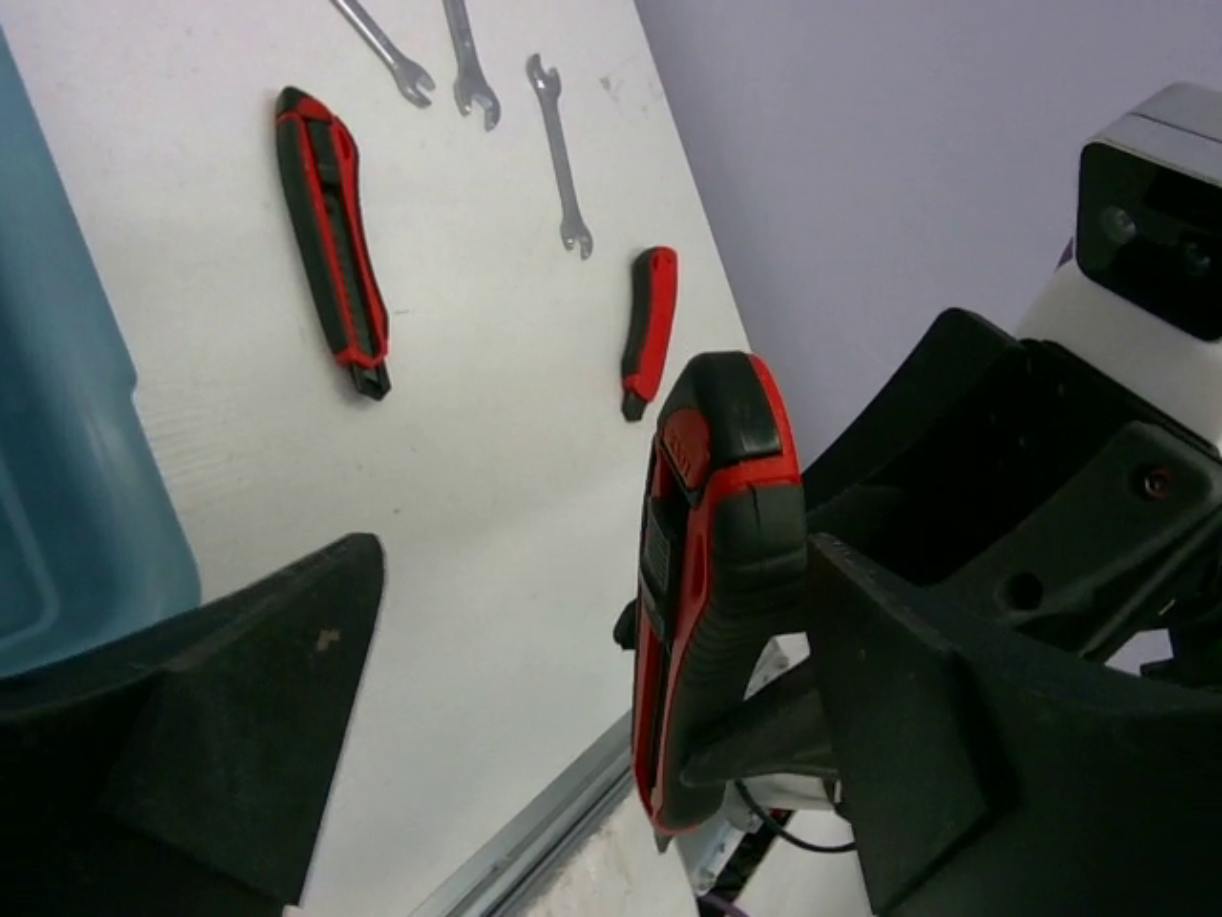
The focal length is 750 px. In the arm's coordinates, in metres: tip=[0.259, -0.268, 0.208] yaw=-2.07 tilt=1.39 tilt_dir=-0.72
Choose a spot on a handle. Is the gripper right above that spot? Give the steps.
Handle: pixel (316, 148)
Spot straight below the gripper: (586, 550)
Offset right in the picture ≈ 0.005 m, ignoring height (the point only appears left of the landing spot because of the viewpoint)
Offset up in the picture ≈ 0.243 m
Picture right, in the arm's axes = (cos(yaw), sin(yaw)) = (cos(-2.07), sin(-2.07)) = (-0.479, -0.878)
Picture up, in the arm's axes = (-sin(yaw), cos(yaw)) = (0.878, -0.479)
Move = offset right × picture right + offset up × picture up = 0.005 × (-0.479, -0.878) + 0.243 × (0.878, -0.479) = (0.211, -0.121) m
New position = tip + move = (0.259, -0.268) + (0.211, -0.121) = (0.470, -0.389) m
Distance to move = √(0.211² + (-0.121)²) = 0.243 m
Lined up (within 0.02 m)? 0.243 ≥ 0.02, so no
